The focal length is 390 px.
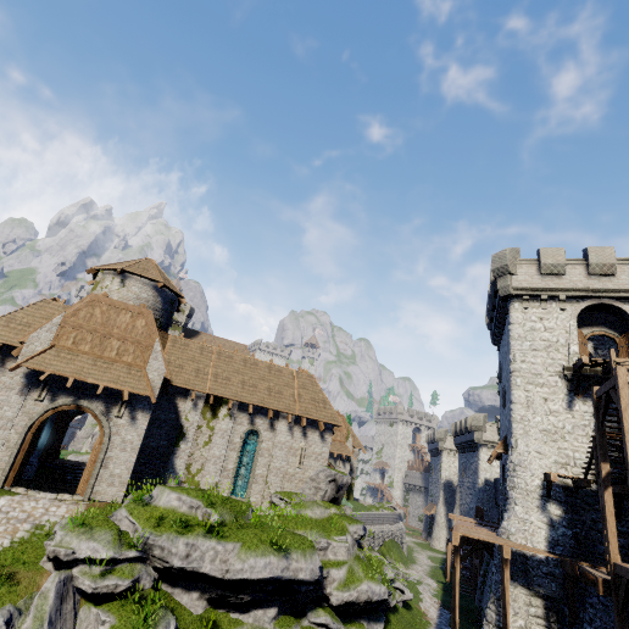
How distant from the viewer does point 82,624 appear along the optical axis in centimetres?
1180

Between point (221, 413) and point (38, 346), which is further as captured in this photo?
point (221, 413)

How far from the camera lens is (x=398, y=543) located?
4339 centimetres

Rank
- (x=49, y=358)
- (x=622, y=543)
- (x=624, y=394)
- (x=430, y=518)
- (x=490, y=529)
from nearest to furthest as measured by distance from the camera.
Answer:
(x=624, y=394), (x=49, y=358), (x=622, y=543), (x=490, y=529), (x=430, y=518)

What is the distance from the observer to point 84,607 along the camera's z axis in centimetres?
1215

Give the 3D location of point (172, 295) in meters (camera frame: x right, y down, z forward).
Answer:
(-9.51, -1.31, 25.82)

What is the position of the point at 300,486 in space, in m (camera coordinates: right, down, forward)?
(-0.92, 10.74, 25.24)

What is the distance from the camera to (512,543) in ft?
65.9

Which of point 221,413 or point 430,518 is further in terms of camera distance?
point 430,518

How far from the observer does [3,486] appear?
1662 centimetres

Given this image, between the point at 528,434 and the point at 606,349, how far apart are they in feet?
43.1

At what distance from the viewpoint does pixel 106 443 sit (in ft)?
60.6

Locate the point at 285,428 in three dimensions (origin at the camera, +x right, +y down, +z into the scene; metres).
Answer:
(-1.88, 7.23, 25.50)

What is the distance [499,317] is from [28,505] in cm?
2908

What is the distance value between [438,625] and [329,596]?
524 inches

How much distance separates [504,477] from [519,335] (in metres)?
10.2

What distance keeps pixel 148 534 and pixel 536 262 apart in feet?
84.1

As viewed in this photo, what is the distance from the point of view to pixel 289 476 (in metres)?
25.1

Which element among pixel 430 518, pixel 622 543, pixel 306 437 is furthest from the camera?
pixel 430 518

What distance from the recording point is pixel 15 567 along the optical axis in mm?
12337

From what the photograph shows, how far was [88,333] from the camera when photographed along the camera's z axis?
1940cm

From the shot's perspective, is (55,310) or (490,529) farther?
(490,529)

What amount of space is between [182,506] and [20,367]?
967 cm
